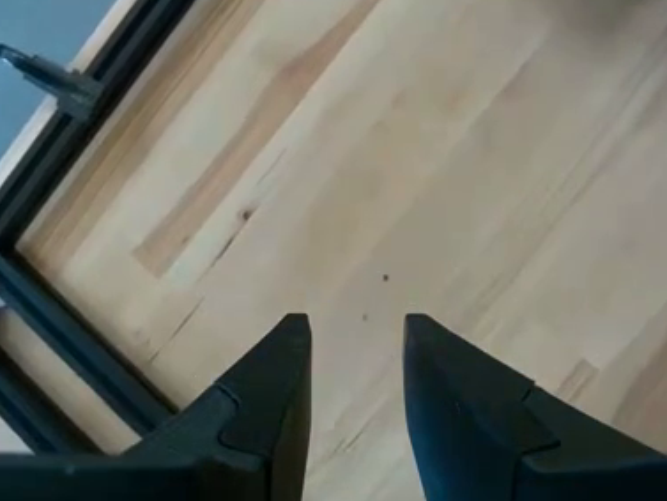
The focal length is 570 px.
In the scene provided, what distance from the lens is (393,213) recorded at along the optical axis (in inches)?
12.85

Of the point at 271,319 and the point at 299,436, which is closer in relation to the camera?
the point at 299,436

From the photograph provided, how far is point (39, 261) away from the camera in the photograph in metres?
0.362

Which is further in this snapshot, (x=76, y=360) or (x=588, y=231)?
(x=76, y=360)

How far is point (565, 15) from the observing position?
314 mm

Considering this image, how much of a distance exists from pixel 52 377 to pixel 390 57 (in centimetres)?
28.2

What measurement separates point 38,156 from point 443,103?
0.249 metres

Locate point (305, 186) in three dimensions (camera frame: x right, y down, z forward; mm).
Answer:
(-17, -37, 335)

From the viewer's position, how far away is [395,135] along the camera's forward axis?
1.075 ft

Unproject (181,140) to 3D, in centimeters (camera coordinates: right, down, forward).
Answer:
(-9.4, -6.8, 34.9)

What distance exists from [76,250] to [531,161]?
0.913ft

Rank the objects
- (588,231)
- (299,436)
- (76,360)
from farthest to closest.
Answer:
(76,360)
(588,231)
(299,436)

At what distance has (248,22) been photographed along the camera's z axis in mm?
344

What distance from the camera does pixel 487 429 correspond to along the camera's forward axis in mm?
68

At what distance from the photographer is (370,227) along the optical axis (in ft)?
1.077

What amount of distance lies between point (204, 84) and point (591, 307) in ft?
0.839

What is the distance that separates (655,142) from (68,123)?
1.106ft

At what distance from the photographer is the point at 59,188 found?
0.361 meters

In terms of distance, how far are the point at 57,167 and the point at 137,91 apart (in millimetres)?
70

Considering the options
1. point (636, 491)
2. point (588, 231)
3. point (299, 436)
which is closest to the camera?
point (636, 491)

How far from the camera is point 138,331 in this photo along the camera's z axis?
0.349 meters

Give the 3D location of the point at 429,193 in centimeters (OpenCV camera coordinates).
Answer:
(5.3, -3.2, 32.3)

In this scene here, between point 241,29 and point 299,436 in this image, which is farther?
point 241,29
